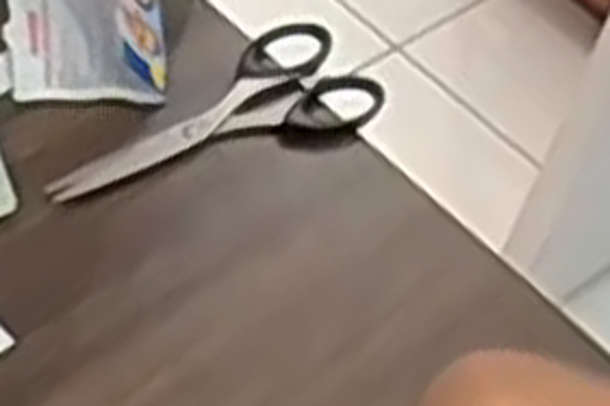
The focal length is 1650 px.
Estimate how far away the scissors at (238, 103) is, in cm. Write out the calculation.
Edges: (44, 187), (385, 98)
Physical size parallel to the image plane: about 15.0 cm
Size in pixels = sqrt((385 - 44)^2 + (187 - 98)^2) = 352 px
Distance from the camera = focal length * physical size / size in pixels = 1650 * 15.0 / 352 = 70.3 cm
